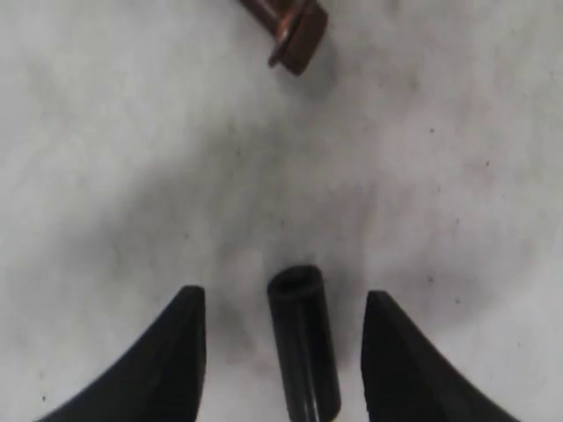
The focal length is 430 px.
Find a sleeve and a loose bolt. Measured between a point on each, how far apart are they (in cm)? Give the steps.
Sleeve: pixel (303, 344), depth ≈ 12.2 cm
Loose bolt: pixel (297, 34), depth ≈ 10.4 cm
Gap in the image plane ≈ 8.0 cm
Depth gap = 12.2 − 10.4 = 1.8 cm
Straight-line distance = √(gap in the image plane² + depth gap²) = √(8.0² + 1.8²) = 8.2 cm
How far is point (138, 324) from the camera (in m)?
0.13
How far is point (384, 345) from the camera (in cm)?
9.8
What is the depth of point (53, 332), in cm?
12.7
